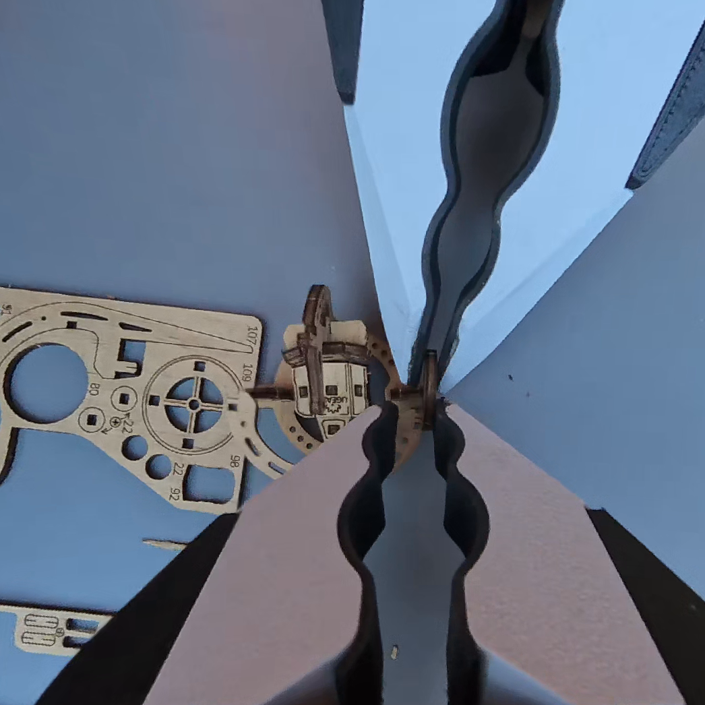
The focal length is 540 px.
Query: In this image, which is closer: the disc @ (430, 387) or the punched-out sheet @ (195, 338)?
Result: The disc is closer.
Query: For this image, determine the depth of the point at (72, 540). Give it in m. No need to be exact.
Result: The camera is 0.17 m from the point at (72, 540).
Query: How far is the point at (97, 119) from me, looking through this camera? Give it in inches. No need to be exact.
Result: Maybe 8 in.
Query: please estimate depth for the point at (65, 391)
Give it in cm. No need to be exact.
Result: Roughly 18 cm from the viewpoint.
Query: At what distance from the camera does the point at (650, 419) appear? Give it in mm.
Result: About 158 mm.
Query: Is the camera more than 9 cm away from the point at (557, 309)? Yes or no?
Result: Yes
